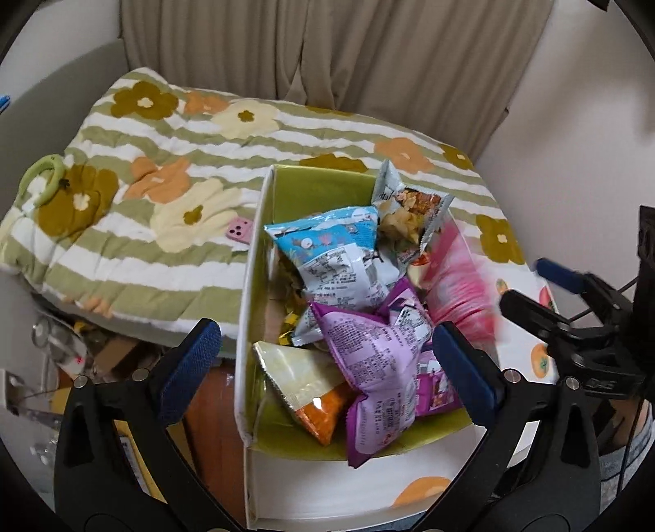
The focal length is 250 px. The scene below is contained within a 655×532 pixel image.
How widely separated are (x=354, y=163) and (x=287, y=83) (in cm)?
60.9

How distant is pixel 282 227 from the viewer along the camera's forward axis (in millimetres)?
229

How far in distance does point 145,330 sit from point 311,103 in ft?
3.97

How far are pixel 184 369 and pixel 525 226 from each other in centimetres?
134.7

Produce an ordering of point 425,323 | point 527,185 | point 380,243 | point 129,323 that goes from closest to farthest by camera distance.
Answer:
point 425,323, point 380,243, point 129,323, point 527,185

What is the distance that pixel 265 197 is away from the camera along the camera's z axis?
264mm

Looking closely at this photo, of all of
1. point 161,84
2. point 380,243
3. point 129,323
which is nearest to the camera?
point 380,243

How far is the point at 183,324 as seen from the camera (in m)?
0.44

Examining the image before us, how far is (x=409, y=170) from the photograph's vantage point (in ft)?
3.12

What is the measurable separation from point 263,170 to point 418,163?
658 millimetres

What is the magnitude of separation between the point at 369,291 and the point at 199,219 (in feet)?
1.73

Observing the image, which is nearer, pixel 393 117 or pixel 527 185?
pixel 527 185

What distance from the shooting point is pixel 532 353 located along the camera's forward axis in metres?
0.37

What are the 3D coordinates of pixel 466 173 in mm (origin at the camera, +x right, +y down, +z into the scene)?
(690, -394, 1078)

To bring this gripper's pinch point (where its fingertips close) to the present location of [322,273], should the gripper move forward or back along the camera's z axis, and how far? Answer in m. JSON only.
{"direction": "forward", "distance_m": 0.085}

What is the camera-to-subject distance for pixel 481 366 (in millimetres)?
75

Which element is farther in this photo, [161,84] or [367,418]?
[161,84]

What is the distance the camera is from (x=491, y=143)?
117.3 centimetres

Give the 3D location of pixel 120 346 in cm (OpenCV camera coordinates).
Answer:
(-69.3, 31.3, 59.1)

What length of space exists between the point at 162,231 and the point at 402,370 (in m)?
0.61

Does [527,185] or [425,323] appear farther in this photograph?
[527,185]

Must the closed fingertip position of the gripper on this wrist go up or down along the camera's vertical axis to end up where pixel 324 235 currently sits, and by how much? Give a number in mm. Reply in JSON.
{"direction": "up", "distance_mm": 50}

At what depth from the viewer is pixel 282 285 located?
13.07 inches

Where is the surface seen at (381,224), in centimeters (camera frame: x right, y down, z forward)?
(6.3, -3.4, 29.4)

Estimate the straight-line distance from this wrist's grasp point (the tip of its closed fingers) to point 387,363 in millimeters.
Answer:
55

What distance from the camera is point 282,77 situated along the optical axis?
1005mm

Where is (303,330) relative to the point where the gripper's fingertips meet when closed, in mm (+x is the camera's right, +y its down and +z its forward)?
(-22, 36, 91)
